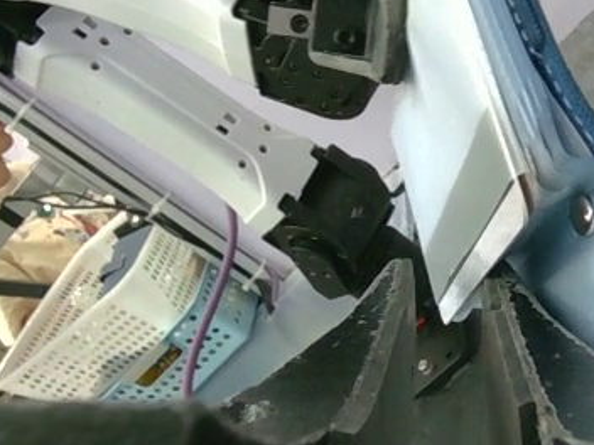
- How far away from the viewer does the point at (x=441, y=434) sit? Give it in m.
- 0.464 metres from the camera.
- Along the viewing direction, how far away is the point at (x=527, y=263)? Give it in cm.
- Approximately 12.5 centimetres.
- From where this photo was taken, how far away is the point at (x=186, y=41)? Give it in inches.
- Its depth is about 15.7 inches.
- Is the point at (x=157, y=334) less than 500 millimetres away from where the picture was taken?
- nope
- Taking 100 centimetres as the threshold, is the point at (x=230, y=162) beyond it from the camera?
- nope
